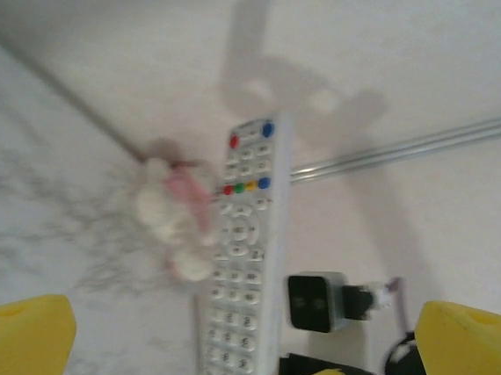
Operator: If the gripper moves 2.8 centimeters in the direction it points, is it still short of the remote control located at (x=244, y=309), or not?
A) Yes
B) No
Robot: A)
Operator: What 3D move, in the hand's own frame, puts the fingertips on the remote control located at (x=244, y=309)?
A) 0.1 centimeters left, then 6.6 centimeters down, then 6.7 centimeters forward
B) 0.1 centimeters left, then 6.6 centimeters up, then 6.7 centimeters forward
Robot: A)
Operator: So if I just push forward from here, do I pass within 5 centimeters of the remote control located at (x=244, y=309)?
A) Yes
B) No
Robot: B)
